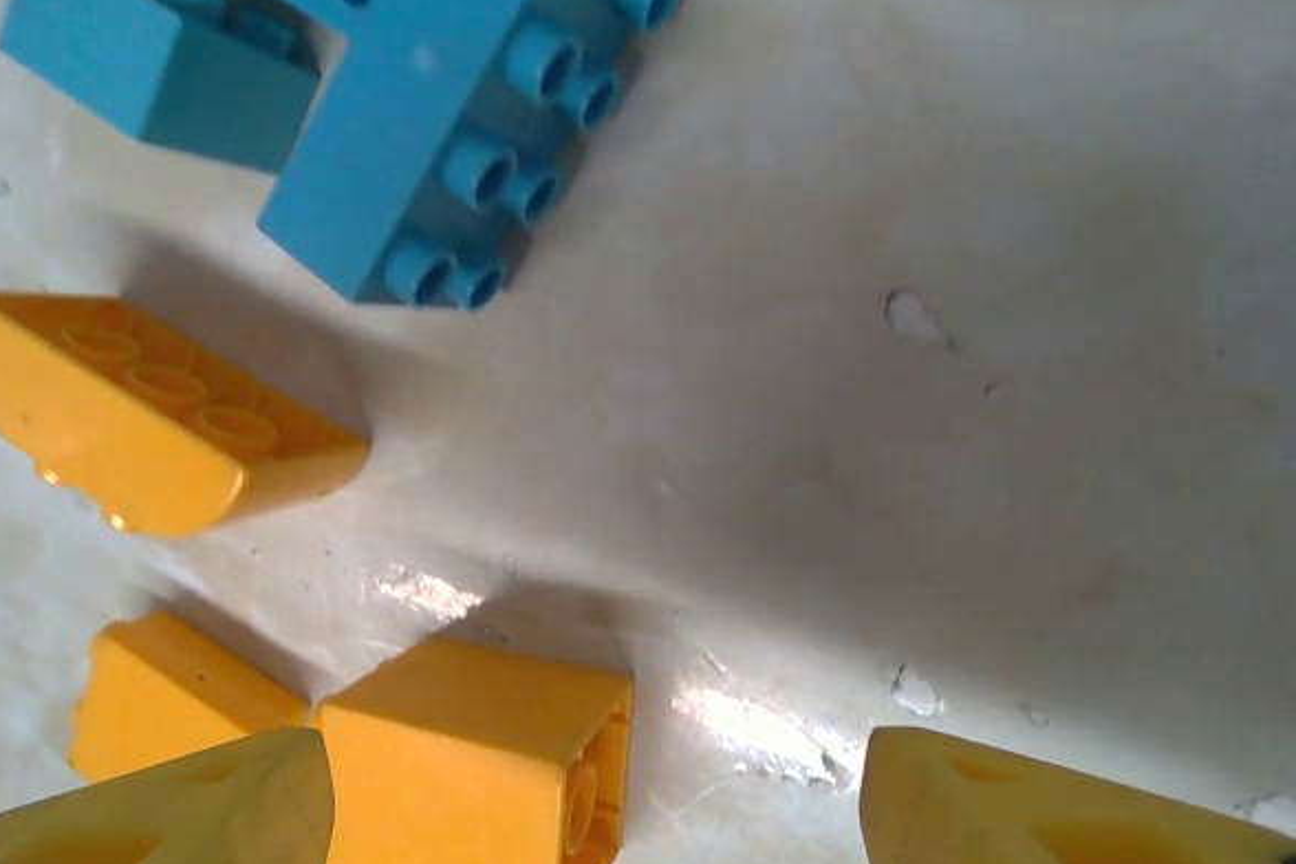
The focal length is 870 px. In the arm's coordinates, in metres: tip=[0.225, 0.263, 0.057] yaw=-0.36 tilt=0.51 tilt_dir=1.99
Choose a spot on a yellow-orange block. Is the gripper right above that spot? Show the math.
Yellow-orange block: at (470, 798)
Going straight down, the gripper lands at: (702, 639)
Offset right in the image ≈ -0.025 m
Offset up in the image ≈ -0.016 m
Image right, in the arm's axes = (cos(yaw), sin(yaw)) = (cos(-0.36), sin(-0.36)) = (0.936, -0.352)
Image up, in the arm's axes = (-sin(yaw), cos(yaw)) = (0.352, 0.936)
Move = offset right × image right + offset up × image up = -0.025 × (0.936, -0.352) + (-0.016) × (0.352, 0.936) = (-0.029, -0.006) m
Target = tip + move = (0.225, 0.263) + (-0.029, -0.006) = (0.196, 0.257) m
Length of the move = √((-0.029)² + (-0.006)²) = 0.030 m
Lined up (within 0.02 m)? 0.030 ≥ 0.02, so no
